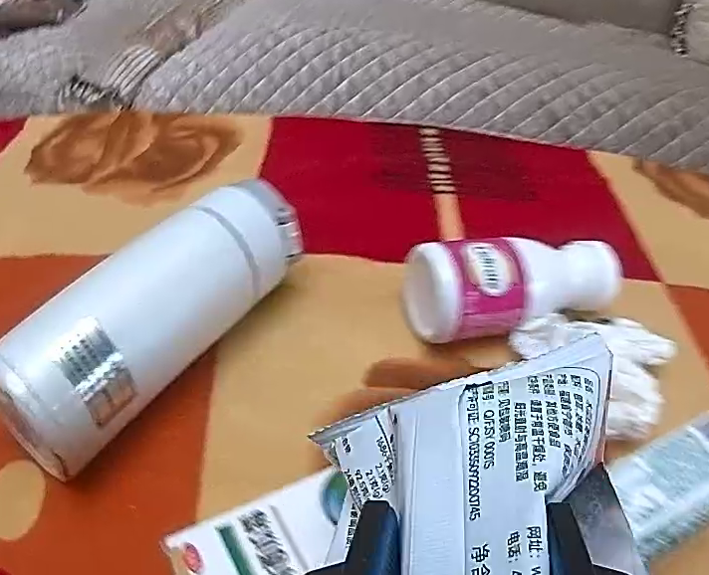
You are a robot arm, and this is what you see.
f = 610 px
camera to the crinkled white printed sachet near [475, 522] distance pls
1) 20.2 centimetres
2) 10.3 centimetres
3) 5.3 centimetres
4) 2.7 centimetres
2
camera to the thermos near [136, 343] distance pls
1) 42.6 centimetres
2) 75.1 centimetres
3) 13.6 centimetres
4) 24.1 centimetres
4
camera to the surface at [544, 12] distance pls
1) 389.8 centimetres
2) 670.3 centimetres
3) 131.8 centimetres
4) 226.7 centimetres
3
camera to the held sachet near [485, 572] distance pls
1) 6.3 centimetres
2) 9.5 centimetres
2
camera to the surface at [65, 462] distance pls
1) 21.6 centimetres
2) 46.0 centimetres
1
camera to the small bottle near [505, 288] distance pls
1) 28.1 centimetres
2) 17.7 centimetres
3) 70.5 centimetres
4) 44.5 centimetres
1
